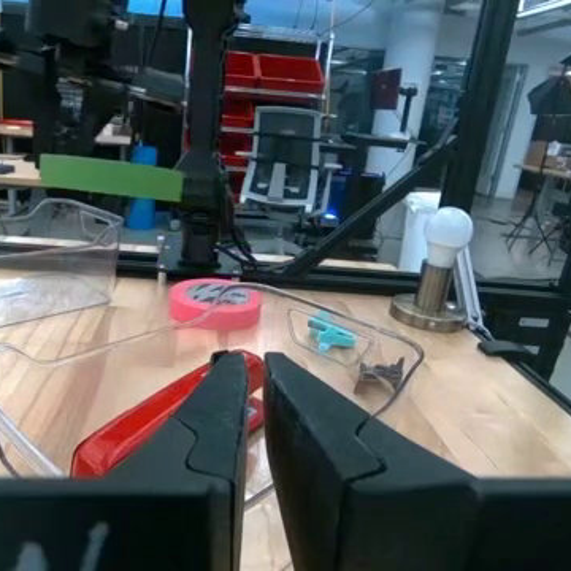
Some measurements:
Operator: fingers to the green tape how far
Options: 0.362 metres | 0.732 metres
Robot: 0.362 metres
